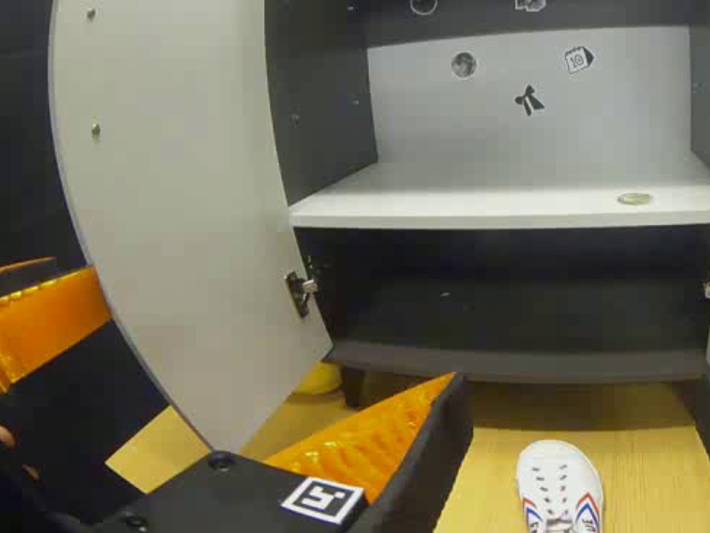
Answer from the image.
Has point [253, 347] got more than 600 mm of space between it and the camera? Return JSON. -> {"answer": false}
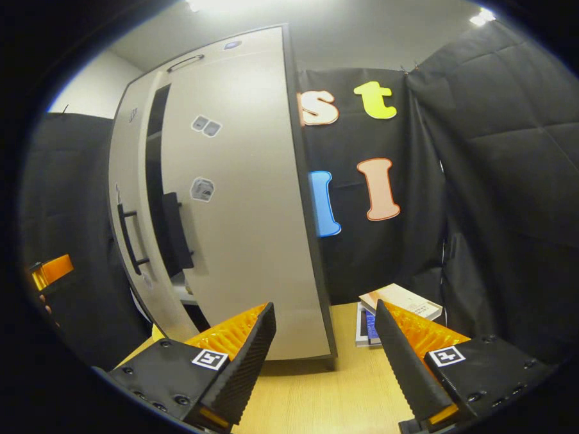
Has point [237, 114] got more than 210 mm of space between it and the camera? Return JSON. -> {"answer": true}
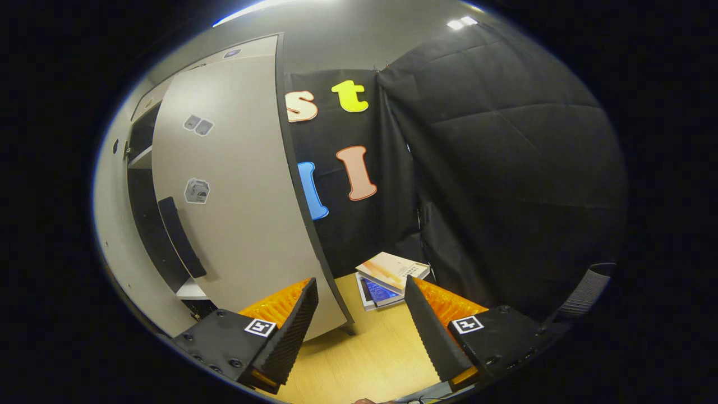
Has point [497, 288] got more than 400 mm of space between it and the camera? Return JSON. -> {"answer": true}
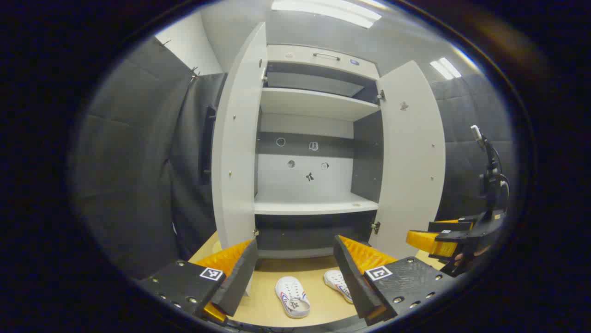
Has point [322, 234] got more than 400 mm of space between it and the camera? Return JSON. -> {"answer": true}
